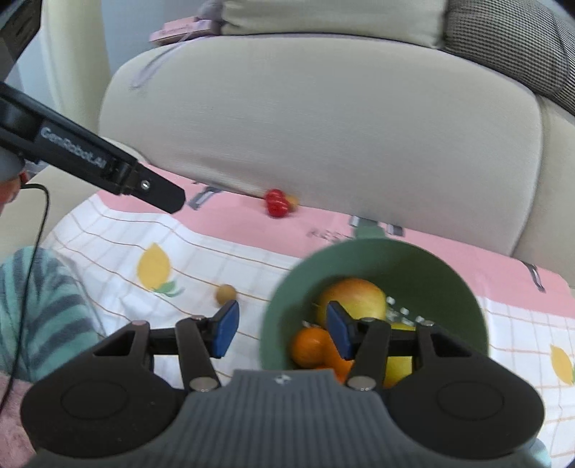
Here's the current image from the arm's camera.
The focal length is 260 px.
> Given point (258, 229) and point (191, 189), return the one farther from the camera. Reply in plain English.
Comparing point (258, 229) with point (191, 189), the object at greater depth is point (191, 189).
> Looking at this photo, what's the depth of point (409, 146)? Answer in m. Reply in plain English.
Seen from the camera, point (409, 146) lies at a depth of 0.347 m.
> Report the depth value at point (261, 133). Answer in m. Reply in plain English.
Measured from the camera, point (261, 133) is 0.418 m away.
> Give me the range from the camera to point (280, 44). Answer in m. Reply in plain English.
Measured from the camera, point (280, 44) is 0.362 m away.
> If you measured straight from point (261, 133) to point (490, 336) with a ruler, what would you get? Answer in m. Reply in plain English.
The real-world distance between point (261, 133) and point (490, 336) is approximately 0.444 m.
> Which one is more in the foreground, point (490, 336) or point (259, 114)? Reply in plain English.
Out of point (490, 336) and point (259, 114), closest to the camera is point (490, 336).
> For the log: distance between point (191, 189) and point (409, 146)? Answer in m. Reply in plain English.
Taking depth into account, point (191, 189) and point (409, 146) are 0.367 m apart.
